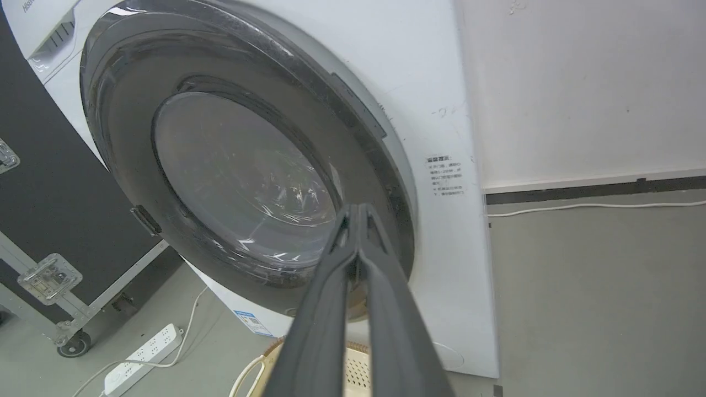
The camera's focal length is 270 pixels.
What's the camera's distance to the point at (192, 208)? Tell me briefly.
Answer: About 0.474m.
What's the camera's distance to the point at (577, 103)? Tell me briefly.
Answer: About 0.645m.
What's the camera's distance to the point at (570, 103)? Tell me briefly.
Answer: About 0.651m.
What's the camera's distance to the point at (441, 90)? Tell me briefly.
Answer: About 0.221m.
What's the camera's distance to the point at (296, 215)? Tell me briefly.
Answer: About 0.433m.
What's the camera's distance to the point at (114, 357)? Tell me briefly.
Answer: About 0.914m.
